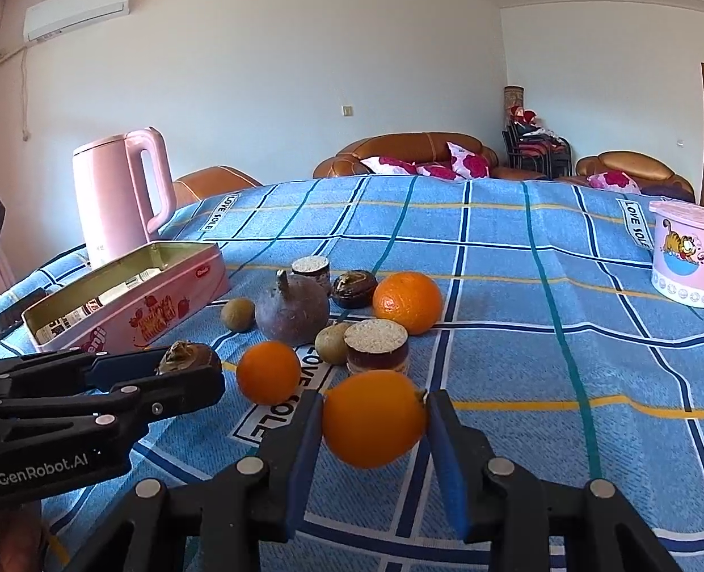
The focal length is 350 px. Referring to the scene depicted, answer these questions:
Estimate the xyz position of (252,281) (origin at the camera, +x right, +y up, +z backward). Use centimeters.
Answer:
(-10.0, 0.6, -34.0)

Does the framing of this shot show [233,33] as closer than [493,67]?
Yes

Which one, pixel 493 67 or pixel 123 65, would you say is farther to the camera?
pixel 493 67

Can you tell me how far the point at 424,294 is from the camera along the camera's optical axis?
0.721 ft

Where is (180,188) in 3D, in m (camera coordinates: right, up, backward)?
(-0.749, 0.430, -1.345)

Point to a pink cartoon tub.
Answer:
[691,252]

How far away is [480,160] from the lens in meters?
2.98

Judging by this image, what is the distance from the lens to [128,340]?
23.6 cm

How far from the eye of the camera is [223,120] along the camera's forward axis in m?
2.18

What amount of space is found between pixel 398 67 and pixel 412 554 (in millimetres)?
3505

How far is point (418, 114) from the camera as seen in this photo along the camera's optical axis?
10.151 ft

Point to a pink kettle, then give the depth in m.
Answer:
(121, 190), 0.445 m

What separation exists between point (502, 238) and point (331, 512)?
0.34 meters

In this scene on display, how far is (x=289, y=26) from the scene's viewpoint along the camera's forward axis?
7.113 ft

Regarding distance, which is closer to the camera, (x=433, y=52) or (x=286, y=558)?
(x=286, y=558)

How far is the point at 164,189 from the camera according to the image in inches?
18.55

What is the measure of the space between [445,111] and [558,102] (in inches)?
60.86

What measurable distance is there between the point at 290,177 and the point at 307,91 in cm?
73.1

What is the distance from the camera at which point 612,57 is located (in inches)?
95.50
